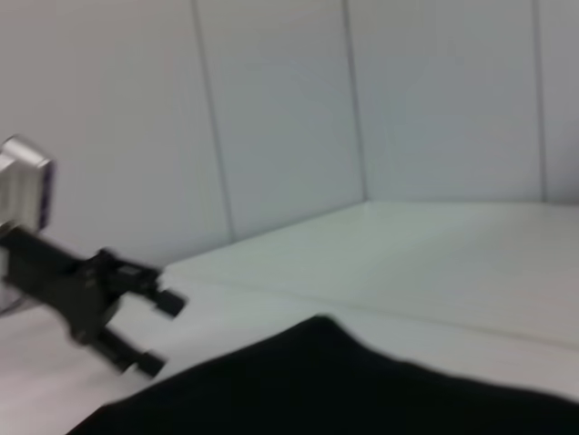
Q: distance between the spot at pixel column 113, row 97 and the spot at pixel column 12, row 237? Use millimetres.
474 mm
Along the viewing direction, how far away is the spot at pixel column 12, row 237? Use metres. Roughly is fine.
0.47 m
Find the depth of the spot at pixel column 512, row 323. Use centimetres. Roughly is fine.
51 cm
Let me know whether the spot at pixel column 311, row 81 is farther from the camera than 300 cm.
no
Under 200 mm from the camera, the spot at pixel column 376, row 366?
no
